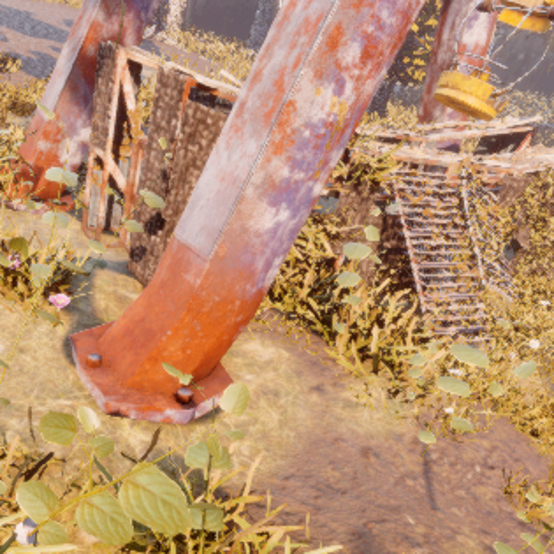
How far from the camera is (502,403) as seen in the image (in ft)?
34.3

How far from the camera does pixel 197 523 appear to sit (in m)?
4.14

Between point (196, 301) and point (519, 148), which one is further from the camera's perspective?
point (519, 148)

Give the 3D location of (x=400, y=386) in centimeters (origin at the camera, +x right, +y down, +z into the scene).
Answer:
(203, 191, 993)

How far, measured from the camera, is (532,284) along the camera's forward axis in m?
17.6

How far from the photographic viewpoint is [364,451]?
8400mm

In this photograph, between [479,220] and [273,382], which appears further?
[479,220]

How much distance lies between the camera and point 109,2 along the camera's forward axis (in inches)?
518

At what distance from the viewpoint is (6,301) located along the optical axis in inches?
346

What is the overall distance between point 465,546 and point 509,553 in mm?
2806

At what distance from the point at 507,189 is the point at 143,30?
9545 mm

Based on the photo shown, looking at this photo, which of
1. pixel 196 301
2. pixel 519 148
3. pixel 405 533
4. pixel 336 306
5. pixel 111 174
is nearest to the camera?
pixel 405 533

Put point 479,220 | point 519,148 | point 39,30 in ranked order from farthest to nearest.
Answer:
1. point 39,30
2. point 519,148
3. point 479,220

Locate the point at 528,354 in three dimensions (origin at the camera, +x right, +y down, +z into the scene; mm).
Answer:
(5270, 1784, 13136)

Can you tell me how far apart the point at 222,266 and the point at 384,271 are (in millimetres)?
7236

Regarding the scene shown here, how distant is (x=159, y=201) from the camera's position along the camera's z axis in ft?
29.8

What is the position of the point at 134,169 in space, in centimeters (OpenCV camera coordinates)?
(-320, -232, 1263)

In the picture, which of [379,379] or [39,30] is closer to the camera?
[379,379]

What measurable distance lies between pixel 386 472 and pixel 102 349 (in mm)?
4581

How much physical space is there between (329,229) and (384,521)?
6.07m

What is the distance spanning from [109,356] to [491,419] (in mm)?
6474

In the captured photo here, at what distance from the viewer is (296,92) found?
7.70 meters

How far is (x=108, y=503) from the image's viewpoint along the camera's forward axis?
3.93 m
